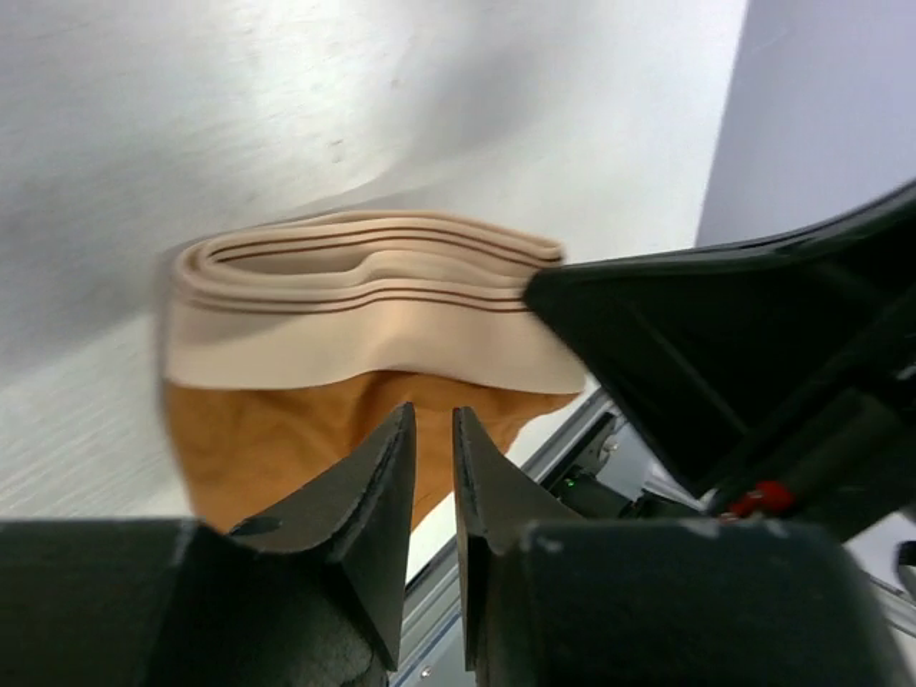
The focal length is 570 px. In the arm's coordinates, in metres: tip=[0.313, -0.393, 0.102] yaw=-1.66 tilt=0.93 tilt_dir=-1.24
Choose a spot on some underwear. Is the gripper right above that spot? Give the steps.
Underwear: at (312, 325)
Going straight down, the gripper lands at: (292, 337)
Error right in the picture: about 0.007 m
Error up in the picture: about 0.003 m
Picture right, in the arm's axes = (cos(yaw), sin(yaw)) = (cos(-1.66), sin(-1.66)) = (-0.089, -0.996)
Picture up, in the arm's axes = (-sin(yaw), cos(yaw)) = (0.996, -0.089)
Move = error right * picture right + error up * picture up = 0.007 * (-0.089, -0.996) + 0.003 * (0.996, -0.089) = (0.002, -0.007) m
New position = tip + move = (0.313, -0.393) + (0.002, -0.007) = (0.315, -0.400) m
Length of the move = sqrt(0.002^2 + (-0.007)^2) = 0.007 m
Lined up (within 0.02 m)? 0.007 < 0.02, so yes
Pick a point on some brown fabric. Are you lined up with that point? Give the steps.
Brown fabric: at (249, 447)
Going straight down, the gripper lands at: (292, 337)
Error right in the picture: about -0.018 m
Error up in the picture: about -0.042 m
Picture right, in the arm's axes = (cos(yaw), sin(yaw)) = (cos(-1.66), sin(-1.66)) = (-0.089, -0.996)
Picture up, in the arm's axes = (-sin(yaw), cos(yaw)) = (0.996, -0.089)
Move = error right * picture right + error up * picture up = -0.018 * (-0.089, -0.996) + (-0.042) * (0.996, -0.089) = (-0.040, 0.022) m
New position = tip + move = (0.313, -0.393) + (-0.040, 0.022) = (0.273, -0.371) m
Length of the move = sqrt((-0.040)^2 + 0.022^2) = 0.046 m
Lined up (within 0.02 m)? 0.046 >= 0.02, so no
